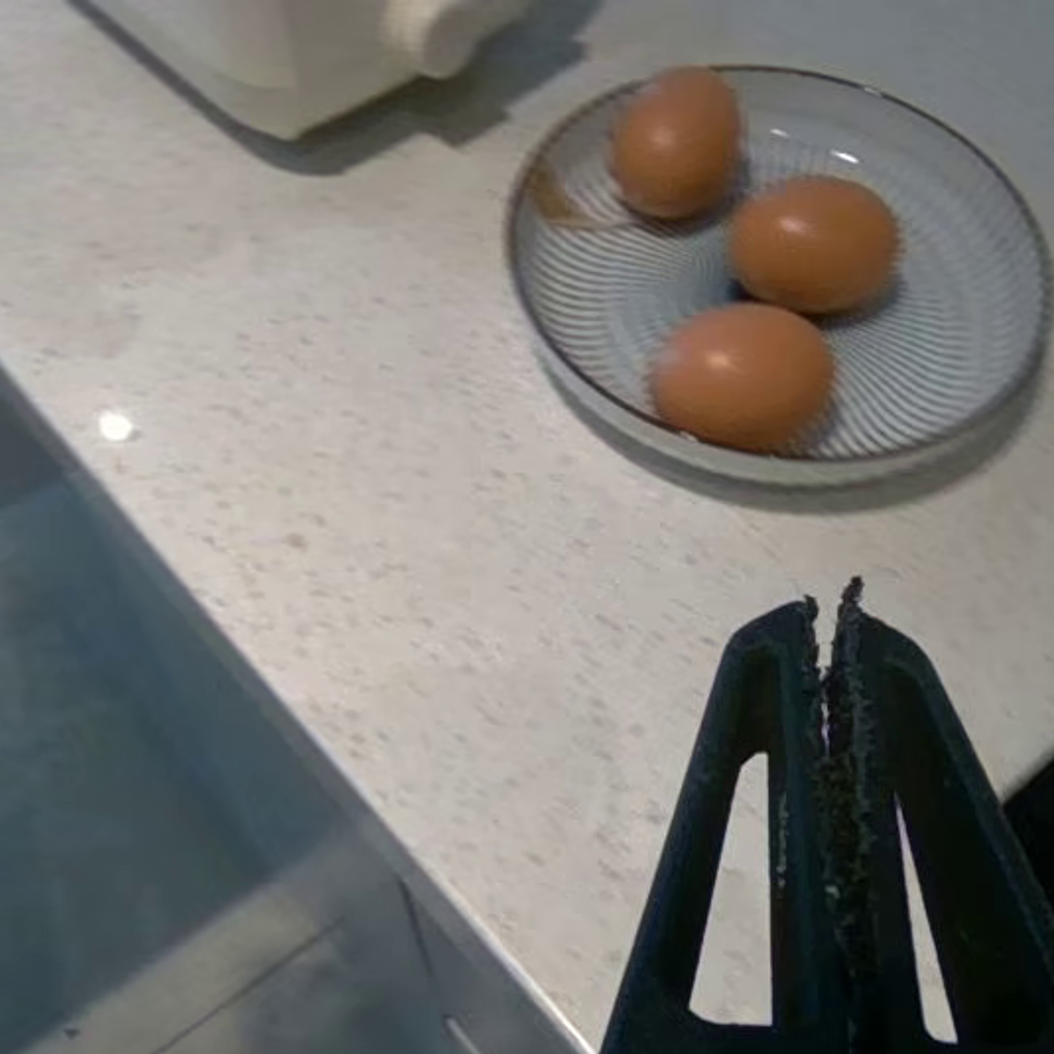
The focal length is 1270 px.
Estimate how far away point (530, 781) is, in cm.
35.0
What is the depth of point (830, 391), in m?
0.383
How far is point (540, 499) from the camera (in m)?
0.396
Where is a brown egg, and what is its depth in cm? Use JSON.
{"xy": [739, 381], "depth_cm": 37.4}
